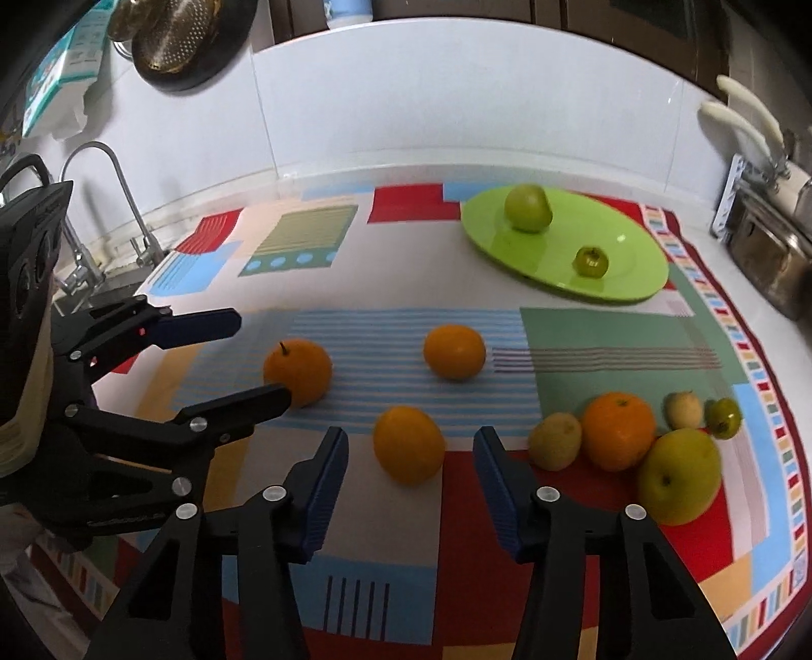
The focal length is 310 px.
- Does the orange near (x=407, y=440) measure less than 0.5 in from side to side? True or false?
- False
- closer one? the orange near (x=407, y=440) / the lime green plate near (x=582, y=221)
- The orange
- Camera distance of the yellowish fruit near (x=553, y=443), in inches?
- 5.1 in
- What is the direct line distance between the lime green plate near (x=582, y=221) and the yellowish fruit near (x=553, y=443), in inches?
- 11.3 in
